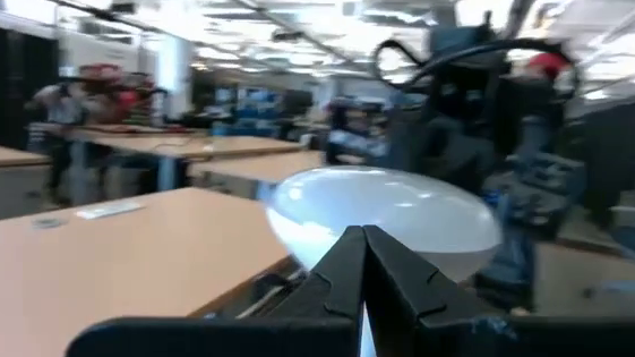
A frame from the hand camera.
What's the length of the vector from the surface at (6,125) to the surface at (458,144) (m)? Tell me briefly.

I'd say 4.38 m.

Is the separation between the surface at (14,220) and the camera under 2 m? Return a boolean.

true

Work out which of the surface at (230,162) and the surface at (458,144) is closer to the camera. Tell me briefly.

It looks like the surface at (458,144) is nearer.

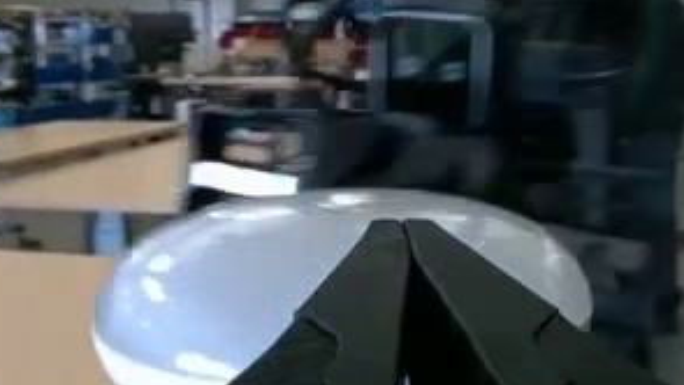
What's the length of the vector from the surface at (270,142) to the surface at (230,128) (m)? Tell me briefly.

I'd say 0.02 m.

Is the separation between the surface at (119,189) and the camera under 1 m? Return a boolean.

false

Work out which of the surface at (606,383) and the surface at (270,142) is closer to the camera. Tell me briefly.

It looks like the surface at (606,383) is nearer.

